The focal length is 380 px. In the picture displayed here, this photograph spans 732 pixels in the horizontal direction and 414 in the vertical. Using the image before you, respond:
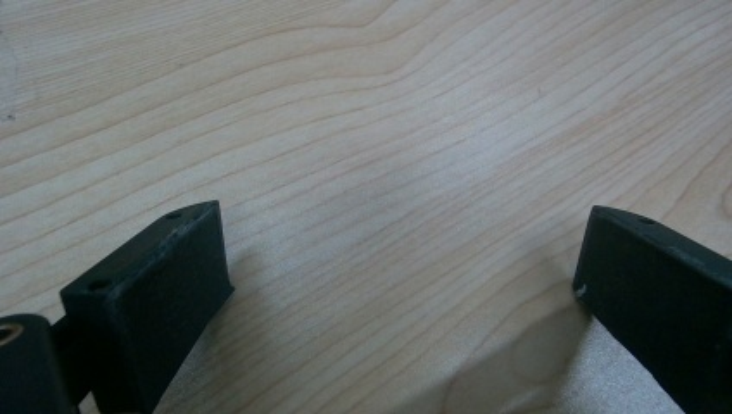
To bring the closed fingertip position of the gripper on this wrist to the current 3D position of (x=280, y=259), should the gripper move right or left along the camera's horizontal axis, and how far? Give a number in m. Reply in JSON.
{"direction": "left", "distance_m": 0.033}

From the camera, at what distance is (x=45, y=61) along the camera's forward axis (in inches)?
5.10

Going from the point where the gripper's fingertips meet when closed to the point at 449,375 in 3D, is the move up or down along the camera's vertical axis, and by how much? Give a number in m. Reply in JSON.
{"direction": "down", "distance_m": 0.033}

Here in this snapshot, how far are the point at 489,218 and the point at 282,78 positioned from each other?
82 millimetres

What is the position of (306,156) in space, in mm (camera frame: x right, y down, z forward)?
(-18, -16, 114)

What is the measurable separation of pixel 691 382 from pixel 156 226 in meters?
0.100

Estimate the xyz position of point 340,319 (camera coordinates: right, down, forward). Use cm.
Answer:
(-0.6, 2.8, 9.4)

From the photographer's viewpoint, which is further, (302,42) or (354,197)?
(302,42)

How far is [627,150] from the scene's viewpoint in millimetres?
117

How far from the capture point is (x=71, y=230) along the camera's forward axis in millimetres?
103

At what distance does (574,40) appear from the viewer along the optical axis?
137 mm

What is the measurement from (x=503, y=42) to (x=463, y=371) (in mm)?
113

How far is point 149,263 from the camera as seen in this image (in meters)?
0.062

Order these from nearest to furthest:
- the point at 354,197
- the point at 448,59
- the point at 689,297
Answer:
the point at 689,297 < the point at 354,197 < the point at 448,59

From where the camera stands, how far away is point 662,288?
66 mm

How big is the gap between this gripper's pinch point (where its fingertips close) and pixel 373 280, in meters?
0.021

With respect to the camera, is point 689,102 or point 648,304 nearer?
point 648,304

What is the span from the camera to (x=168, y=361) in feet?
0.217

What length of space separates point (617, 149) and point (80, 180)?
6.46 inches

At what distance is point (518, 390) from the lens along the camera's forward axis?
0.088m

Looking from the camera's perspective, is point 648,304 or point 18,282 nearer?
point 648,304

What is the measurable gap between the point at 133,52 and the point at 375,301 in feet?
0.398

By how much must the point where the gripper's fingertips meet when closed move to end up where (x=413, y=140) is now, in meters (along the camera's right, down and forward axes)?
(0.005, -0.028, 0.004)

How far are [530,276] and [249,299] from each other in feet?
0.243

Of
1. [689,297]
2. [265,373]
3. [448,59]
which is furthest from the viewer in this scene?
[448,59]

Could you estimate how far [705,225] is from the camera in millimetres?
107

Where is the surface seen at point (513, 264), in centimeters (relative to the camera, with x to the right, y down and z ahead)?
(4.0, 1.5, 10.1)
